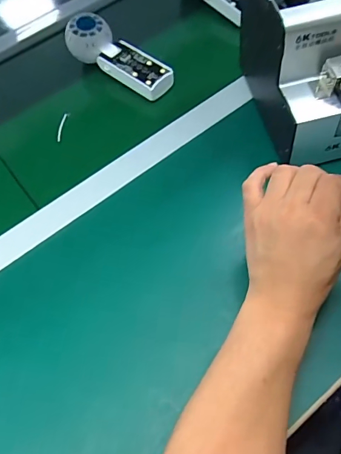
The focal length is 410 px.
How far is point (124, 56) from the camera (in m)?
0.549
